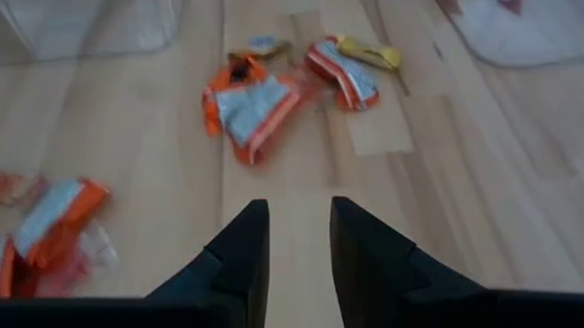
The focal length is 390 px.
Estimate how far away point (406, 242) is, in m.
0.076
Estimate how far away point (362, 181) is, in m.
0.262
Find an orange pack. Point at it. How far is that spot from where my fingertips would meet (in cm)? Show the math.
Where the fingertips would meet: at (289, 213), depth ~ 10.9 cm
Orange pack: at (46, 236), depth ~ 23.5 cm
Ahead = object depth - fingertip depth = 23.5 - 10.9 = 12.6 cm
Right of the fingertips ~ -13.4 cm
Down from the fingertips ~ 3.6 cm
Distance = sqrt(ahead**2 + right**2 + down**2) = sqrt(12.6**2 + (-13.4)**2 + 3.6**2) = 18.7 cm
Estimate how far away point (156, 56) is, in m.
0.362
